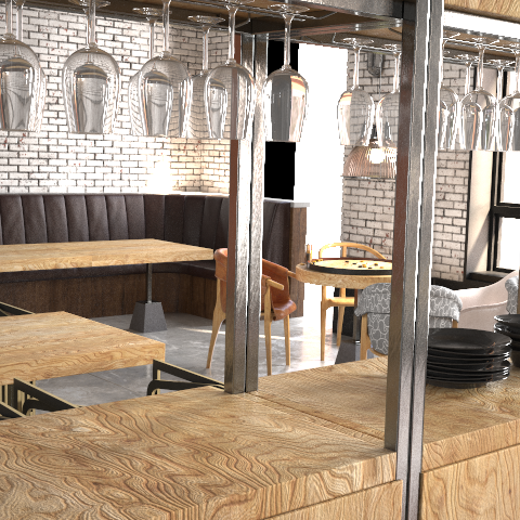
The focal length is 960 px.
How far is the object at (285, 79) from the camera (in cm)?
194.4
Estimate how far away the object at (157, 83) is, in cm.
205.9
